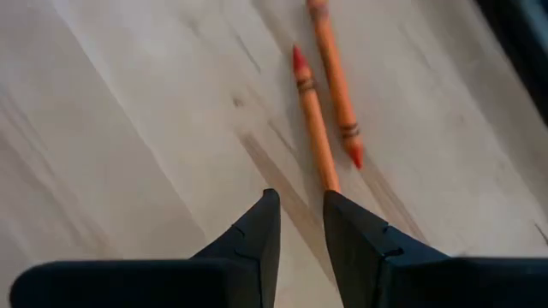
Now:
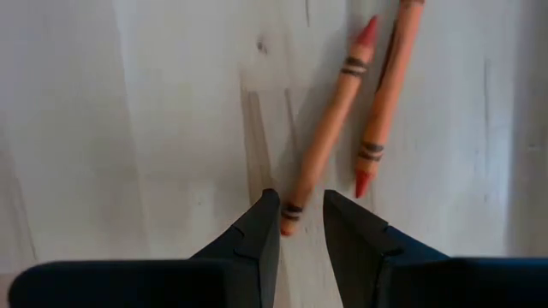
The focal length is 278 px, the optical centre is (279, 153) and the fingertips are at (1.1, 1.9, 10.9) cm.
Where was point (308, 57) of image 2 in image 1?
[271, 93]
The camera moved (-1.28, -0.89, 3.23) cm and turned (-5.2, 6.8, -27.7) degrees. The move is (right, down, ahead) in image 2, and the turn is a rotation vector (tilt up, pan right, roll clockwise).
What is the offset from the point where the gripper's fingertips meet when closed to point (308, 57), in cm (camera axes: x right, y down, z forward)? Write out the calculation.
In image 1: (271, 93)
Lens distortion: small
Corrected for the turn = (271, 93) rotated by (5.2, -6.8, 27.7) degrees = (274, 62)
Parallax in x = 274 − 308 = -34 px
Pixels from centre = 274 − 279 = -5 px
Depth = (focal length × move right − pixels from centre × move ahead) ÷ parallax = (278 × (-1.28) − (-5) × 3.23) ÷ (-34) = (-355.84 − (-16.15)) ÷ (-34) = -339.69 ÷ (-34) = 10.0 cm
Right of the camera = (x − centre x) × depth ÷ focal length = (308 − 279) × 10.0 ÷ 278 = 1.0 cm
Down from the camera = (y − centre y) × depth ÷ focal length = (57 − 153) × 10.0 ÷ 278 = -3.5 cm
Offset = (right, down, depth) − fingertips = (1.0, -3.5, 10.0) − (1.1, 1.9, 10.9) = (-0.1, -5.4, -0.9) cm
Would closing now pinch that exact spot? no
